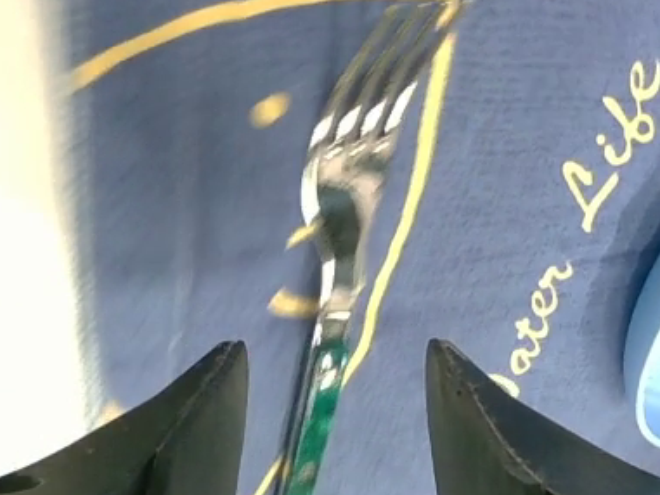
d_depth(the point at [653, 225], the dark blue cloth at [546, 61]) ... 6.8 centimeters
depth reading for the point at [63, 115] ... 13.4 centimeters
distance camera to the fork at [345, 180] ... 17.2 centimeters
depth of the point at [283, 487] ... 23.4 centimeters
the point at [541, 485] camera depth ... 7.2 centimeters
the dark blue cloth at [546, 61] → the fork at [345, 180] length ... 6.3 centimeters
